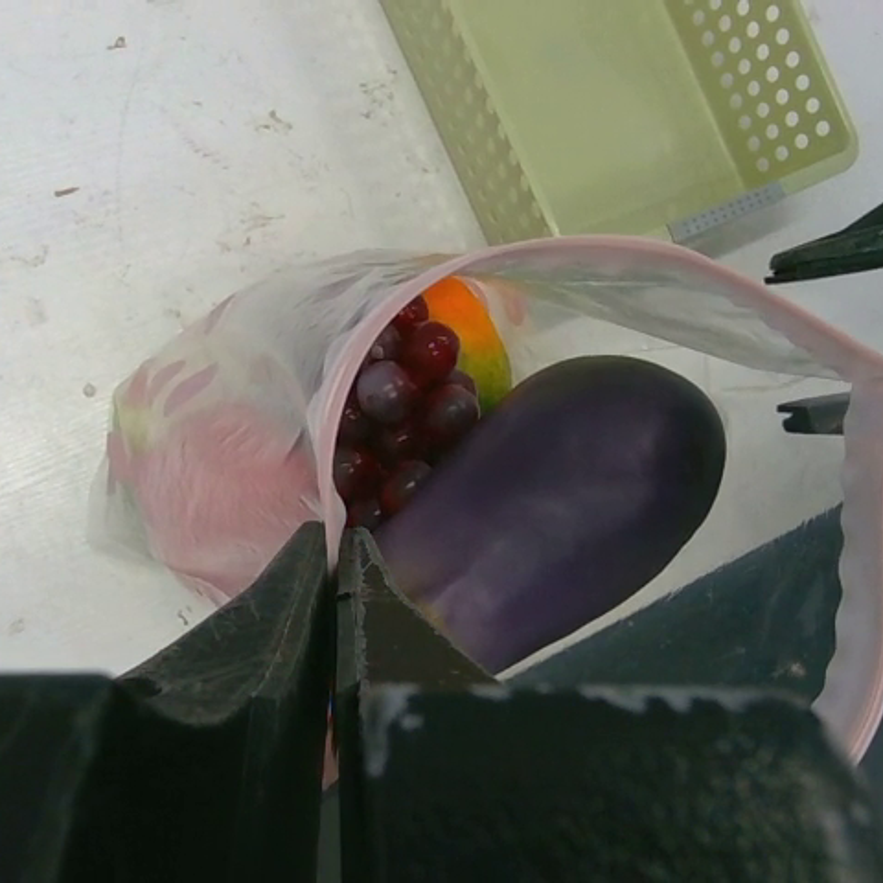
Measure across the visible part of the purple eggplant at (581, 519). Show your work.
Real span ≈ 6.6 cm
Opposite edges: (482, 420), (646, 584)
Span in pixels = sqrt((646 - 482)^2 + (584 - 420)^2) = 232 px
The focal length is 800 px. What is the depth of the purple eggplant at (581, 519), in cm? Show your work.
Distance = focal length * real span / span in pixels = 800 * 6.6 / 232 = 22.8 cm
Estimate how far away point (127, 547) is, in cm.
42.0
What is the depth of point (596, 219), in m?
0.50
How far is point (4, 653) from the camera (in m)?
0.40
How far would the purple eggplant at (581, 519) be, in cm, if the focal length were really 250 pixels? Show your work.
Distance = focal length * real span / span in pixels = 250 * 6.6 / 232 = 7.1 cm
